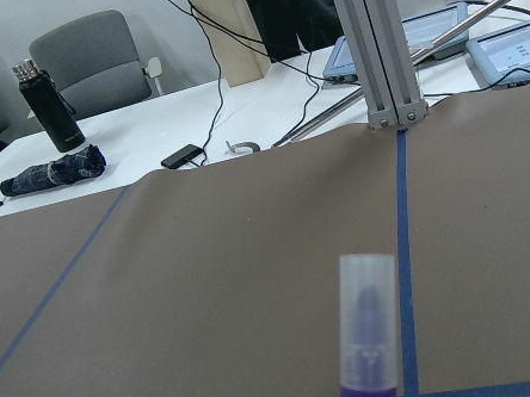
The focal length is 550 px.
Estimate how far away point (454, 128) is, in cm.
61.3
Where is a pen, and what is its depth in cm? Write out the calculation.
Location: (369, 368)
Edges: (340, 358), (398, 358)
Size in pixels = 398 − 340 = 58 px
Real size ≈ 1.5 cm
Distance from the camera = focal length × real size ÷ size in pixels = 550 × 1.5 ÷ 58 = 14.2 cm
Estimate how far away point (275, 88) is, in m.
1.232
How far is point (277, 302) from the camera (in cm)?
47.2
